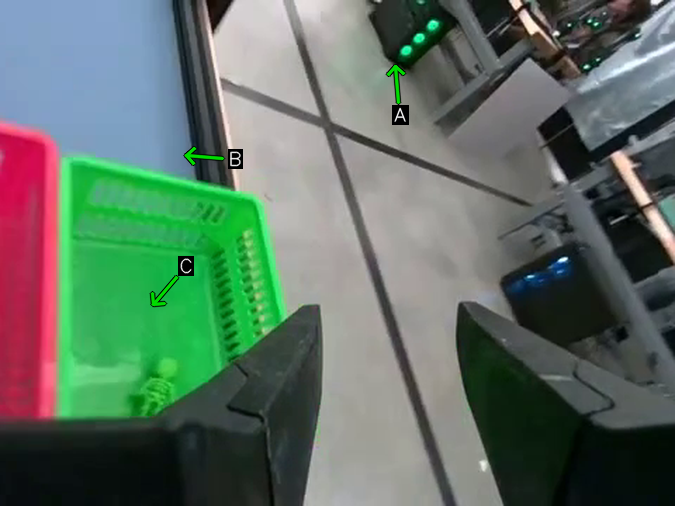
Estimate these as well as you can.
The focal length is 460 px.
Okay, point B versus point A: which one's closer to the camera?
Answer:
Point B.
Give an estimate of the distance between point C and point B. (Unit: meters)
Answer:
0.13 meters.
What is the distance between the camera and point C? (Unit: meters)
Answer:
0.27 meters.
